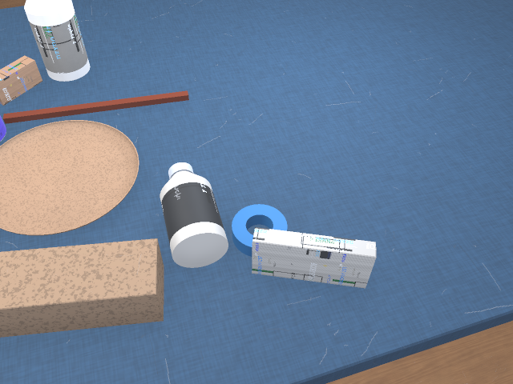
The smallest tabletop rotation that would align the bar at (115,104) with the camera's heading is 76°.
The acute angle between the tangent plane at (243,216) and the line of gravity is 89°.
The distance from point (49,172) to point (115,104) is 5.9 inches.
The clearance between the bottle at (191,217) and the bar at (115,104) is 7.0 inches.
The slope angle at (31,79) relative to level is 90°.
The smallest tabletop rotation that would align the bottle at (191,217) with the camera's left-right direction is 74°.
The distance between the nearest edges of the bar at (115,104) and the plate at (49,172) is 1.2 inches.
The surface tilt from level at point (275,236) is 0°.
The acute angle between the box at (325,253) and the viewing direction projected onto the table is 83°.
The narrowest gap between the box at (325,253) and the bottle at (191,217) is 1.1 inches.
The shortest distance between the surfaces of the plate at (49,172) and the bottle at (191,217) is 1.8 inches.
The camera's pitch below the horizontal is 48°.
